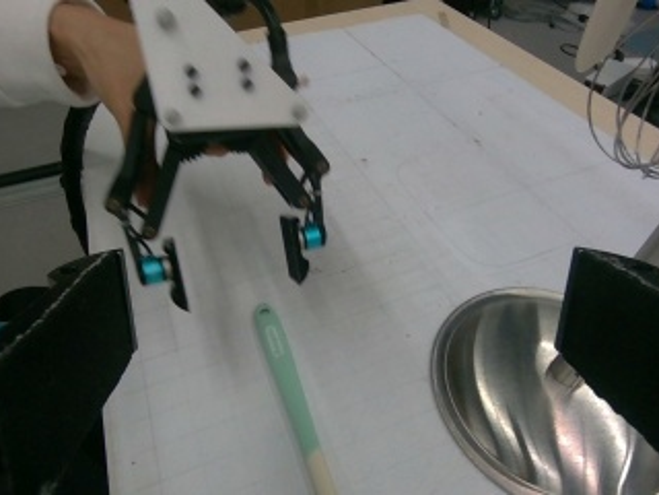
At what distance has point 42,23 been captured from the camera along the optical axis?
0.252 meters

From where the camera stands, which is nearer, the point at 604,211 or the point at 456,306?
the point at 456,306

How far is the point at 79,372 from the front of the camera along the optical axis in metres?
0.070

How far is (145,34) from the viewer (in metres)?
0.182

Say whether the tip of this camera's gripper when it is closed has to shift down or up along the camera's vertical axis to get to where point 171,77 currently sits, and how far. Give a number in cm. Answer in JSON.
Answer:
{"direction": "up", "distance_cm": 8.0}

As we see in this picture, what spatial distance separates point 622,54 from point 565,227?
6.540ft

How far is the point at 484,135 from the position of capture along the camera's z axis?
0.468 meters

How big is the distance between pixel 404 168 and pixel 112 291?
0.372 m

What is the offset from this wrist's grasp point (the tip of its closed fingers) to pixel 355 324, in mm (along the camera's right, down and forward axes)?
(16, 47, 196)

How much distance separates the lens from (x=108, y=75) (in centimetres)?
24.7

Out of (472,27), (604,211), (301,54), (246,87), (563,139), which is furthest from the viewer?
(472,27)

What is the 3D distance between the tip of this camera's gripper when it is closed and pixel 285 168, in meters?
0.150

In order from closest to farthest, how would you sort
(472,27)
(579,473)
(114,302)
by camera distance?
(114,302), (579,473), (472,27)

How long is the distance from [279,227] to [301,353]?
118mm

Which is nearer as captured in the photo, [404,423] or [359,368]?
[404,423]

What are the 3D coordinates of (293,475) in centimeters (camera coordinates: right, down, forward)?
(-2.0, 12.4, 24.3)

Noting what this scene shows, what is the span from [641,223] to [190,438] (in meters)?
0.381

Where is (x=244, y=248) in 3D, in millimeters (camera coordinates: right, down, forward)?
(-69, 1, 355)

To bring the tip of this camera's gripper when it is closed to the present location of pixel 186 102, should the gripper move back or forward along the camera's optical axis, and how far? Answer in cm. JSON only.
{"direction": "forward", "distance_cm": 8.1}

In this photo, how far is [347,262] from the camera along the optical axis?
1.139 ft

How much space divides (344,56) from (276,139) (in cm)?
39.3

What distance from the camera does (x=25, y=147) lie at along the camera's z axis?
1.496 meters

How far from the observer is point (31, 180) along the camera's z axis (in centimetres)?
136.2

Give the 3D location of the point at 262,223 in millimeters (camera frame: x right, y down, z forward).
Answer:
(-57, -20, 375)

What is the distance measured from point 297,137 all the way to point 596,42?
0.139m

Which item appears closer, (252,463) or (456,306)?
(252,463)

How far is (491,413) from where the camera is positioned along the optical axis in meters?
0.266
